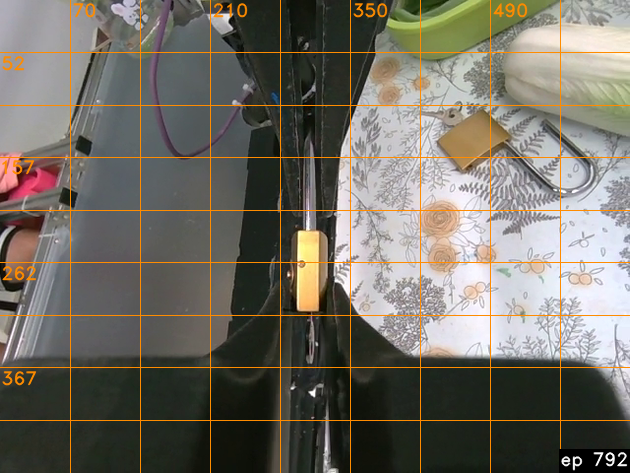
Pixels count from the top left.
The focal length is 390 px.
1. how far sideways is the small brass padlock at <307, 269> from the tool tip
Left: 0.1 centimetres.
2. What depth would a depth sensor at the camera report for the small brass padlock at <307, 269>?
Approx. 12.3 centimetres.
